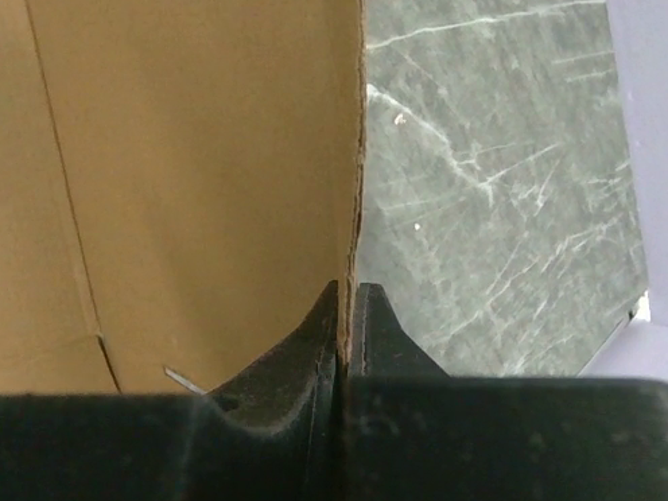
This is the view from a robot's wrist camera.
which is deeper the spot at (292, 345) or the spot at (30, 334)
Answer in JSON.
Answer: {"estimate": "spot at (30, 334)"}
From this vantage point, how far off is the spot at (656, 63) (m)? Answer in JSON.
Answer: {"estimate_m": 0.485}
How far does the camera sit from the spot at (480, 205) (m)? Answer in JSON.
Answer: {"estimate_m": 0.441}
